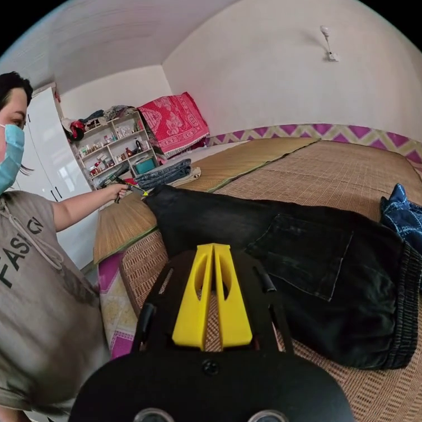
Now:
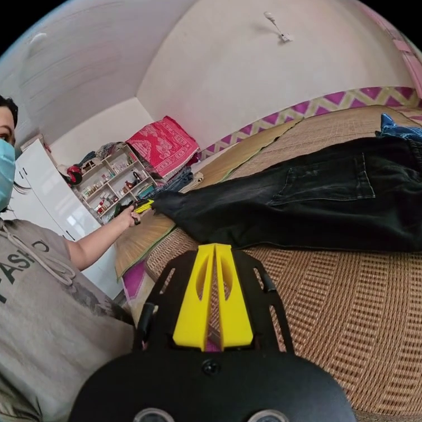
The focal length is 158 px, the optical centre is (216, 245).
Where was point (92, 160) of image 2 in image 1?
[98, 119]
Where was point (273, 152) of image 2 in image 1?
[275, 173]
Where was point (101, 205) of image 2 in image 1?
[96, 167]
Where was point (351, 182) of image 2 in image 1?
[322, 265]
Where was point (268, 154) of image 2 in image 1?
[269, 174]
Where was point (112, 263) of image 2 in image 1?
[90, 228]
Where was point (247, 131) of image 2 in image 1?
[261, 133]
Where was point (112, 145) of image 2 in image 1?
[122, 108]
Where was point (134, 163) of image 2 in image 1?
[139, 131]
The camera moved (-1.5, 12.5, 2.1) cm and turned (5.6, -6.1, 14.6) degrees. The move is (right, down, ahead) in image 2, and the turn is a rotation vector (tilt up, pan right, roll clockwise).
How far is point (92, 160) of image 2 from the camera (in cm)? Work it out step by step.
Match in image 1: (98, 119)
Lens distortion: too large to triangulate
Depth ~ 216.1 cm
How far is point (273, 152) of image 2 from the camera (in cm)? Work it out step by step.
Match in image 1: (275, 173)
Lens distortion: too large to triangulate
Depth ~ 76.6 cm
